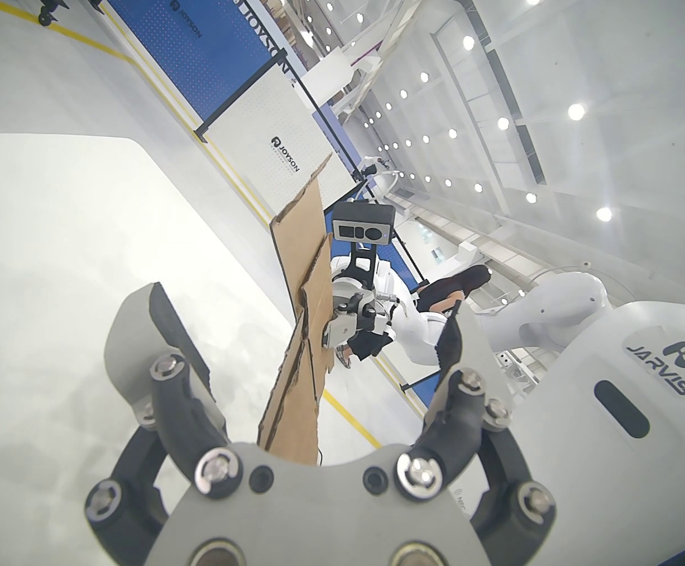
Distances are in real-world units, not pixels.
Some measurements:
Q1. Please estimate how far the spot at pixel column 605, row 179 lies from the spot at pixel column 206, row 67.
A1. 18.0 feet.

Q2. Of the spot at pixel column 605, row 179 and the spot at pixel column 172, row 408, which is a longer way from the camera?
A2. The spot at pixel column 605, row 179.

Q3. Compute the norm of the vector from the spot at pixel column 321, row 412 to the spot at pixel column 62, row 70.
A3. 8.6 feet.

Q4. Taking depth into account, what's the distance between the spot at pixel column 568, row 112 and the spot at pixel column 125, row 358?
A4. 18.7 feet.

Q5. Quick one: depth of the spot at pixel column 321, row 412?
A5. 5.8 feet.

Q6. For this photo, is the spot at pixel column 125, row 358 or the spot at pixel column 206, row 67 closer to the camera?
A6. The spot at pixel column 125, row 358.

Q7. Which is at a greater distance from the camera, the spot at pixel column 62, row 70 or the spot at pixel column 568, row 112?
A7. The spot at pixel column 568, row 112.

